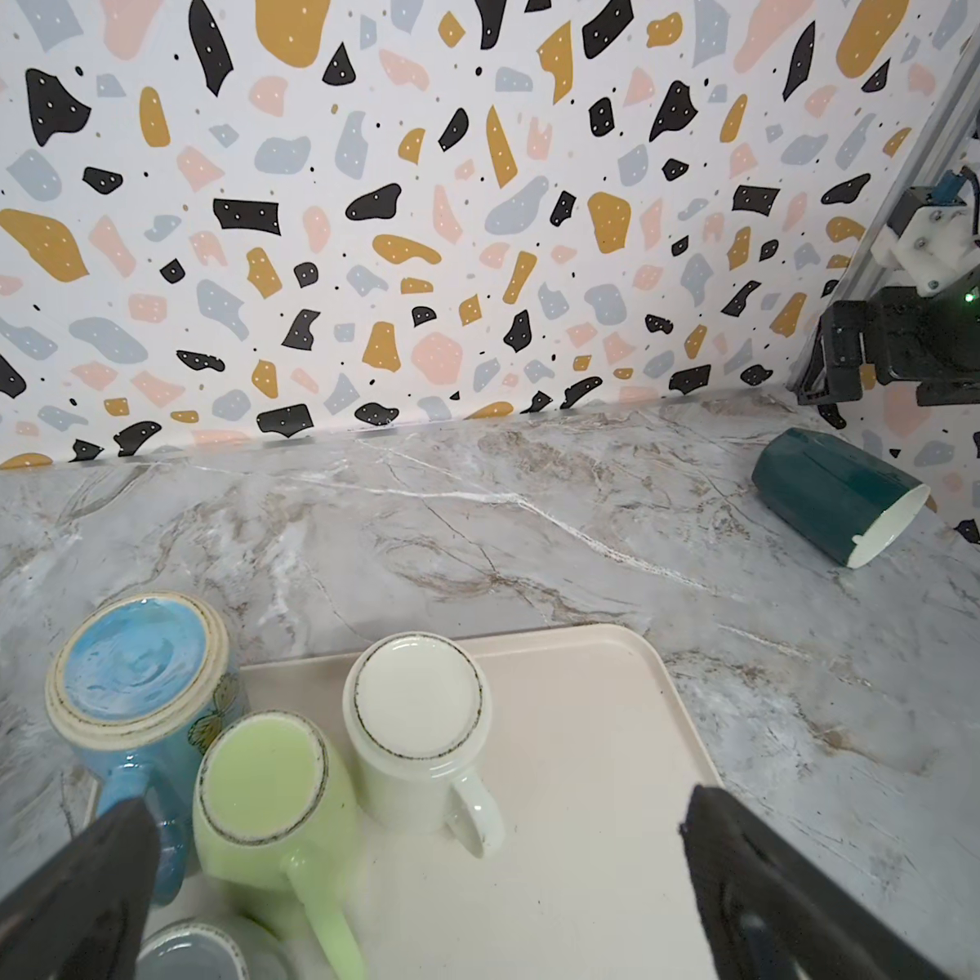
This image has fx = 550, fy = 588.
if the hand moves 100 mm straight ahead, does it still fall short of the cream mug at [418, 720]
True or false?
true
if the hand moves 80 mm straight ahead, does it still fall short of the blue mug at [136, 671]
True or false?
true
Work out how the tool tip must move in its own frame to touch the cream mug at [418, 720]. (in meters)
0.003 m left, 0.133 m down and 0.148 m forward
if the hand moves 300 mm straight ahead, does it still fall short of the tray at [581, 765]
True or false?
false
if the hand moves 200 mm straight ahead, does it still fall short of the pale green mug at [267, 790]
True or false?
false
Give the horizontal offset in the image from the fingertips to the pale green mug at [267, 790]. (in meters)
0.068 m left
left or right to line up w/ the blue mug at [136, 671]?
left
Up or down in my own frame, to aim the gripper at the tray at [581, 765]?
down
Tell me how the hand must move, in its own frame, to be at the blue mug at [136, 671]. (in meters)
0.136 m left, 0.094 m down and 0.139 m forward
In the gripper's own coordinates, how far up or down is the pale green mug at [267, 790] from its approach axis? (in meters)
0.123 m down
